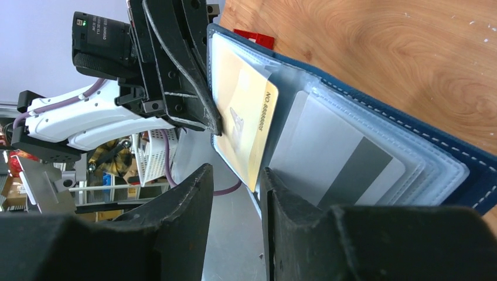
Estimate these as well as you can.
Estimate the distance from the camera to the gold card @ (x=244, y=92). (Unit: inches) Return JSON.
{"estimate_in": 5.7}
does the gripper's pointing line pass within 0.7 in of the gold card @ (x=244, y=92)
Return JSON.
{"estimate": false}
